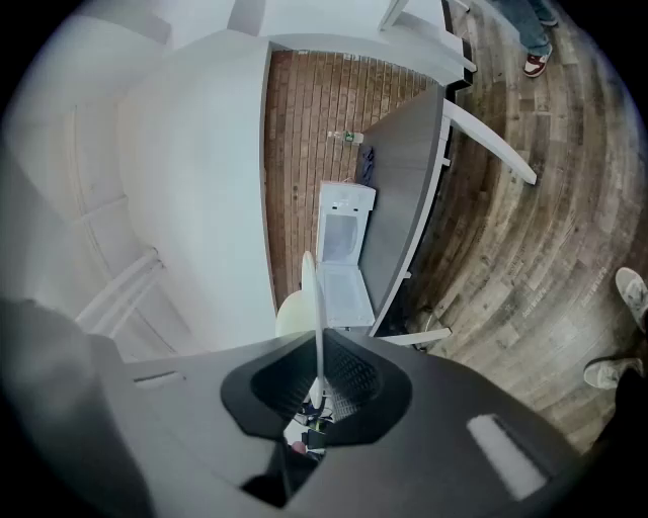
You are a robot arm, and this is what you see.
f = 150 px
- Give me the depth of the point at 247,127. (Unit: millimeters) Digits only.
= 747
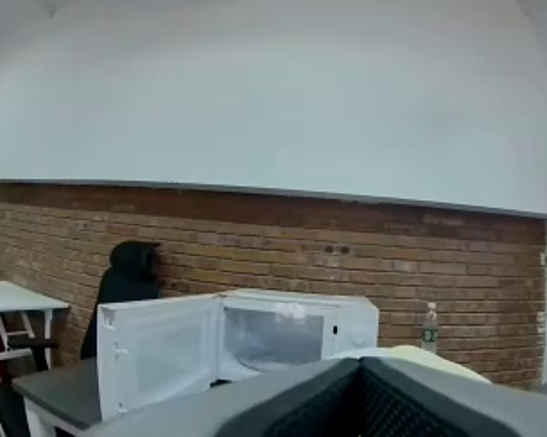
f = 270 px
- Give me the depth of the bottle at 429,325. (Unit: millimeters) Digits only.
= 960
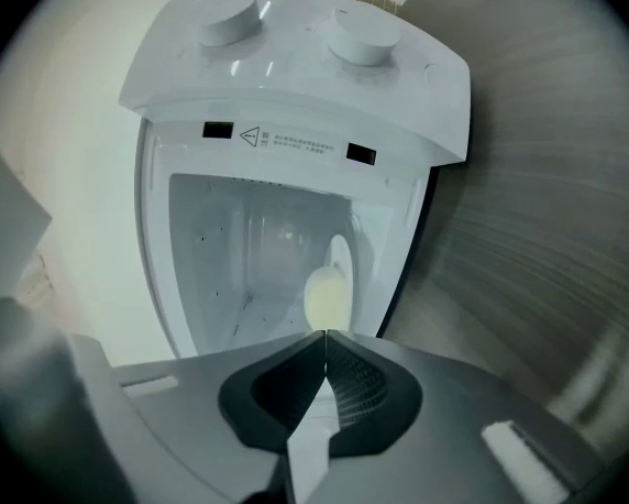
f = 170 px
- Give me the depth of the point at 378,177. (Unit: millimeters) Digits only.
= 114
